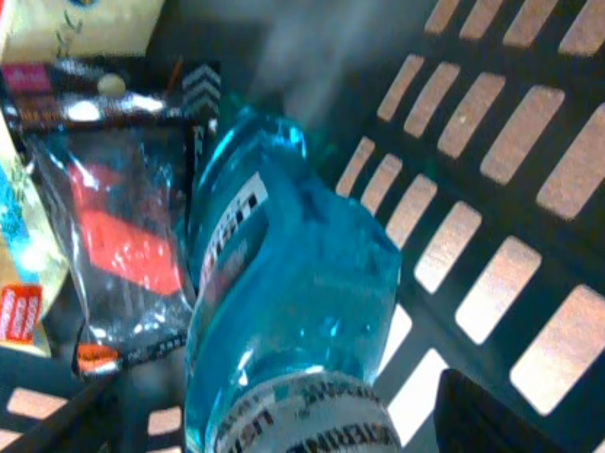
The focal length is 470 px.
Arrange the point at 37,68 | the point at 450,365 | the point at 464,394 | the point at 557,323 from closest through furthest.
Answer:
the point at 464,394 < the point at 557,323 < the point at 450,365 < the point at 37,68

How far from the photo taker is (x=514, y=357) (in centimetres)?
11.0

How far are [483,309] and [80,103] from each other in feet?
0.488

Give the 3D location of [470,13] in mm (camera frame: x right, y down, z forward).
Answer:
(58, -74, 167)

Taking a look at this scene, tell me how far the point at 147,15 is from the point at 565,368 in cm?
17.2

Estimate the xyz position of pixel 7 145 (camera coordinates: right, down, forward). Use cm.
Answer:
(-11.2, -3.1, 17.4)

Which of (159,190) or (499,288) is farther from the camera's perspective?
(159,190)

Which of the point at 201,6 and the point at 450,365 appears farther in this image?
the point at 201,6

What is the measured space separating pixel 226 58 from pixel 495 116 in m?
0.111

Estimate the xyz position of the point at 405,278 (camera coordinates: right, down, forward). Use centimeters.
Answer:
(3.3, 1.7, 15.2)

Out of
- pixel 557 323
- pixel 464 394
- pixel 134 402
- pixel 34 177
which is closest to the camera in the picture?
pixel 464 394

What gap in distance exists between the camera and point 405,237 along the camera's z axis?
0.159 metres

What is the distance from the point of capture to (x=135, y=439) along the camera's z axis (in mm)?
231

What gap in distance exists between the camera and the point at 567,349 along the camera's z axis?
100mm

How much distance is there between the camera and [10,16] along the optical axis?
15.3 centimetres

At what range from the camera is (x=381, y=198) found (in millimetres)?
177

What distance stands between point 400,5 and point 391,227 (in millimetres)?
97

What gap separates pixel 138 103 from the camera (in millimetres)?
172

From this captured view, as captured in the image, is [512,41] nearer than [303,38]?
Yes

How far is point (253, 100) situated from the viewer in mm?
207

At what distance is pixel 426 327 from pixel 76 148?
0.455 ft

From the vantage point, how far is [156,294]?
0.657 ft
